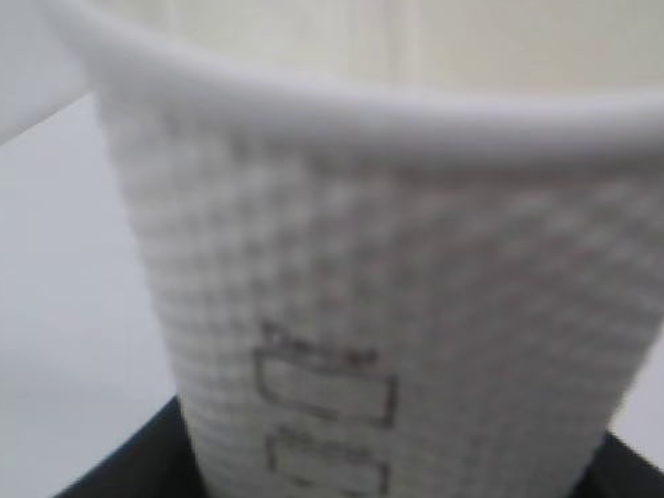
Is the distance from the camera to point x=56, y=430 greater than the distance to point x=89, y=275? (yes/no)
no

Is the distance from the camera to point x=82, y=443 greater than the distance to point x=483, y=412? (yes/no)
yes

Is the distance from the camera to point x=184, y=449 greater than the distance to point x=465, y=479? (yes/no)
yes

What's the depth of point x=256, y=419 in this frame? Roughly is fine.
~67 mm

